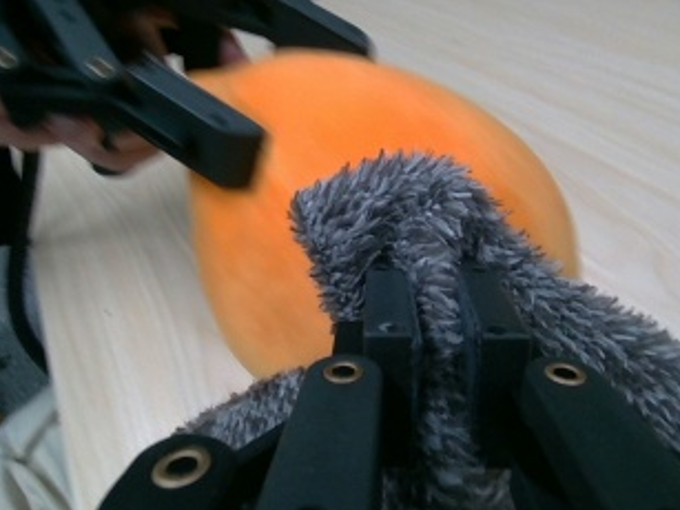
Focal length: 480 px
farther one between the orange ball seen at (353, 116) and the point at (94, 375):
point at (94, 375)
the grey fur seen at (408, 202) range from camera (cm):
11.0
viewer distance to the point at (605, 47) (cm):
33.5
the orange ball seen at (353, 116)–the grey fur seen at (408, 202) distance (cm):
3.5
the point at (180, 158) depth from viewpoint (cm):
13.5
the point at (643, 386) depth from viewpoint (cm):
8.3
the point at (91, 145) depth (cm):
19.1
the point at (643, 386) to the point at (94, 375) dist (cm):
22.5
